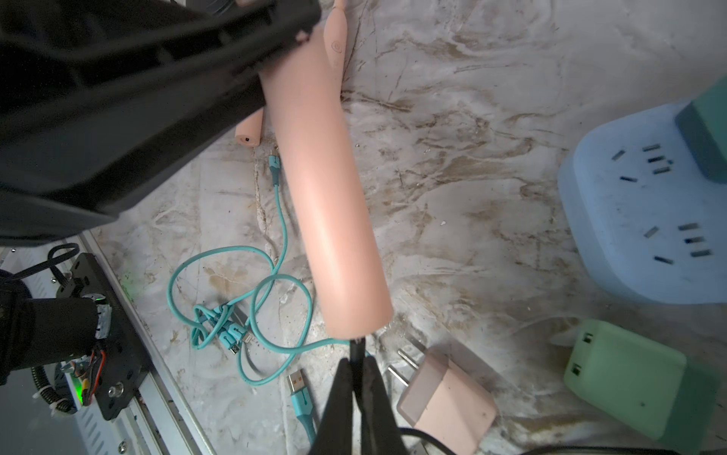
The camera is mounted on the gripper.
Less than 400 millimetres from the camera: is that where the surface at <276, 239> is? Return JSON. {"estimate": true}
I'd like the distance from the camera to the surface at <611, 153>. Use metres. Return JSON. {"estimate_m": 0.143}
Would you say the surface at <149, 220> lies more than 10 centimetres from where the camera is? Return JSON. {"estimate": true}
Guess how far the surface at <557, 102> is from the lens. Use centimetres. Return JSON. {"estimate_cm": 18.5}
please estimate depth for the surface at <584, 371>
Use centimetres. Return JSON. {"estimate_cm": 13.5}
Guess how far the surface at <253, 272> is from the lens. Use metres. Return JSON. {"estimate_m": 0.247}
